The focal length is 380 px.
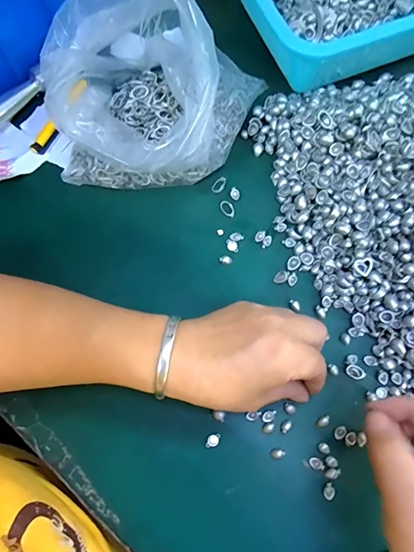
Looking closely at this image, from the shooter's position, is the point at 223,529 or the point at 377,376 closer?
the point at 223,529

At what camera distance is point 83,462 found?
278mm

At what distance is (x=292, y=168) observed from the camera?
34.7 centimetres

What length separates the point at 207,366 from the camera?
228 millimetres

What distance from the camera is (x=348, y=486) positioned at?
10.22 inches

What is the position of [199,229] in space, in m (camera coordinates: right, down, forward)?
(-0.006, -0.040, 0.339)

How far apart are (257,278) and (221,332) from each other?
93 mm

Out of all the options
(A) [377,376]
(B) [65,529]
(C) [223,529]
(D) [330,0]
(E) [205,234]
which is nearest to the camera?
(B) [65,529]

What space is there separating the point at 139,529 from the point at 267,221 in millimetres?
262

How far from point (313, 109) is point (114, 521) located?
14.51 inches

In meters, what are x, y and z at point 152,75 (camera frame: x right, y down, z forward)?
(-0.050, -0.185, 0.371)

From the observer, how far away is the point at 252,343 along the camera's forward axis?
0.754 feet

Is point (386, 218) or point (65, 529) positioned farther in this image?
point (386, 218)

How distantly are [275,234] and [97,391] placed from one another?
19.7 cm

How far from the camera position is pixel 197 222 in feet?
1.121

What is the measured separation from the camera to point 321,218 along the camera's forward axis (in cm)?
32.9

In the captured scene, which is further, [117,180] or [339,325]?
[117,180]

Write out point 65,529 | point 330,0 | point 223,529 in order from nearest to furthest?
point 65,529
point 223,529
point 330,0

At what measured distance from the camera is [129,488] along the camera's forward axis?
0.269 metres

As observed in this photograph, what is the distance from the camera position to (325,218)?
0.325m

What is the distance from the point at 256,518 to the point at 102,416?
13.7 centimetres

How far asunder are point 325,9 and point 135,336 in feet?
1.273

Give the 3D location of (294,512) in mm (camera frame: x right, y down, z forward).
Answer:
(63, 171, 259)
